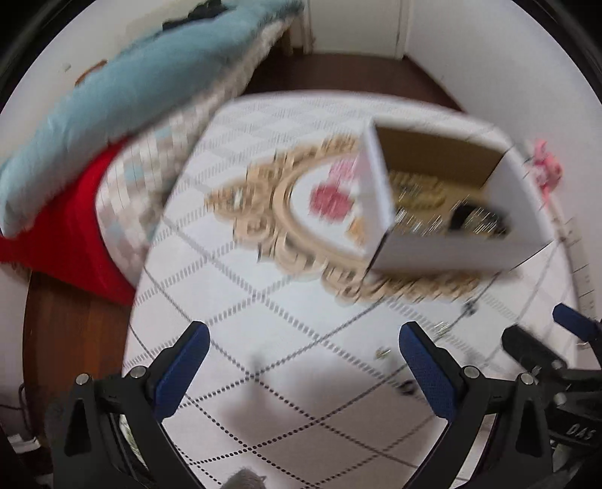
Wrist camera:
Prompt: depth of pixel (239, 286)
I need it in cm. Just the number.
Response: 19.4

Prompt: Pixel (228, 401) — depth? I need it in cm. Just the number.
Response: 15.3

Prompt: Depth to pixel (494, 280), please. I need it in cm. Just the number.
Response: 17.7

Prompt: Is it pixel (196, 243) or pixel (360, 76) that's closer to the camera?
Response: pixel (196, 243)

